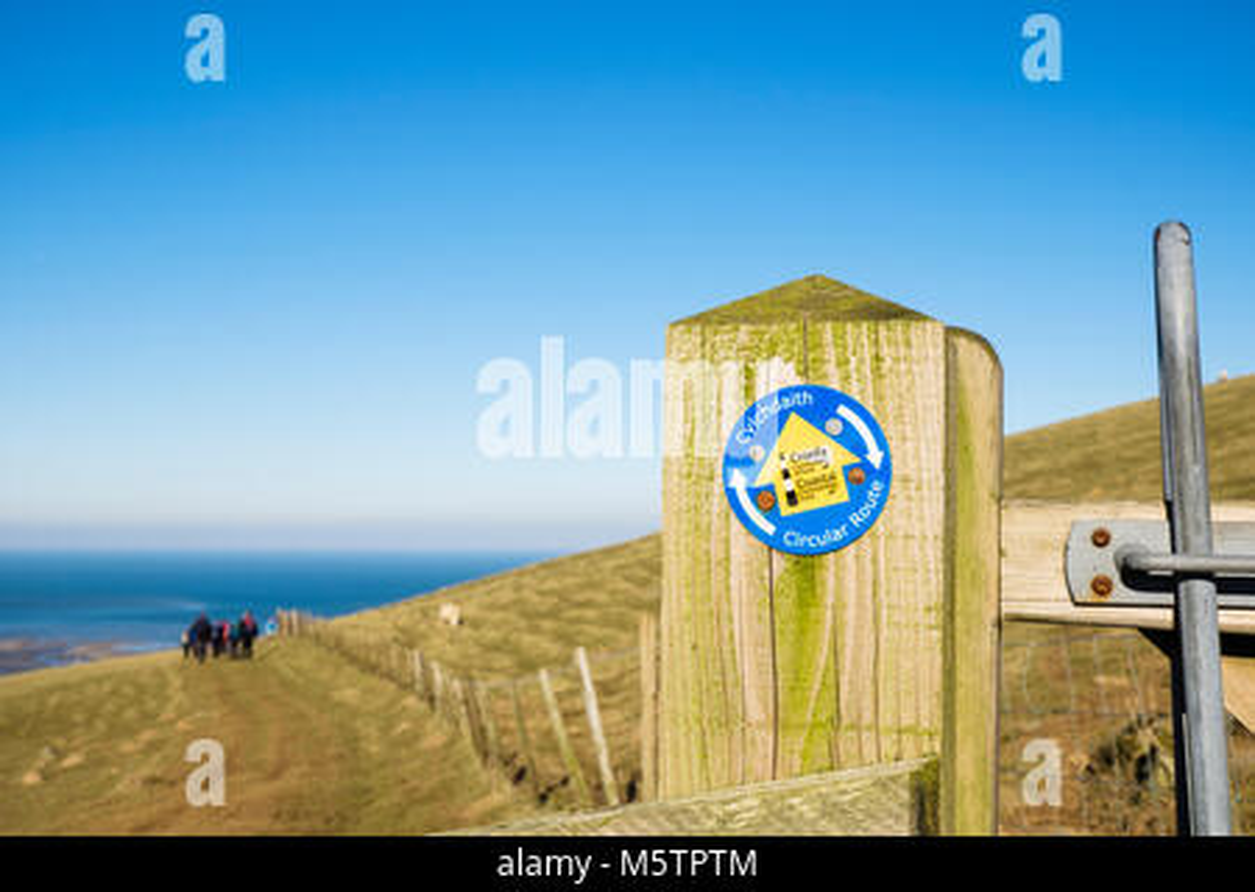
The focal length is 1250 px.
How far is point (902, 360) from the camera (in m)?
0.593
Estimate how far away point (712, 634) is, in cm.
59.6
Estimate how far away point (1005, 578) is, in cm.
60.5
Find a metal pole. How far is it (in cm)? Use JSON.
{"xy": [1189, 536], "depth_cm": 54.4}
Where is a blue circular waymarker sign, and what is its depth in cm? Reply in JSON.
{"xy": [807, 469], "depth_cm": 58.3}
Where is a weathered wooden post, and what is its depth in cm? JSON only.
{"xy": [854, 600], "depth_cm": 58.3}
